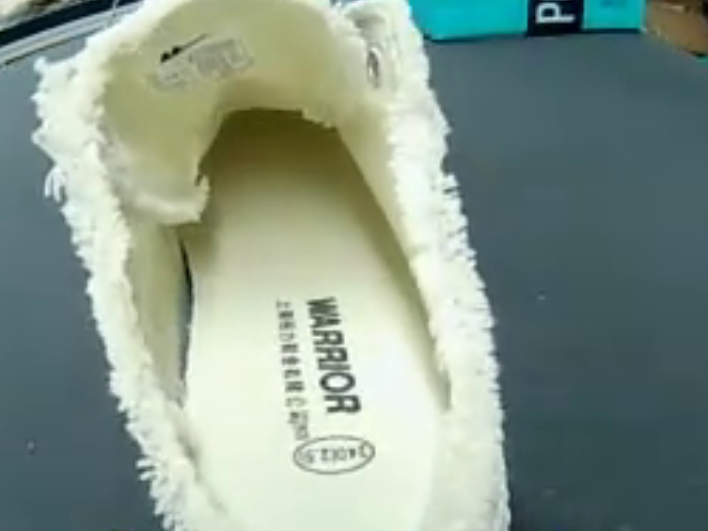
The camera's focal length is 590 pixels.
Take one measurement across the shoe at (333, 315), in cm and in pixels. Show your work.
Physical size ≈ 7.7 cm
Edge pixels: (112, 379), (478, 274)
Size in pixels = √((478 - 112)² + (379 - 274)²) = 381 px
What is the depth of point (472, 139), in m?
0.30
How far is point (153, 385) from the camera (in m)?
0.11
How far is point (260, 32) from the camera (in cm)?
13.1
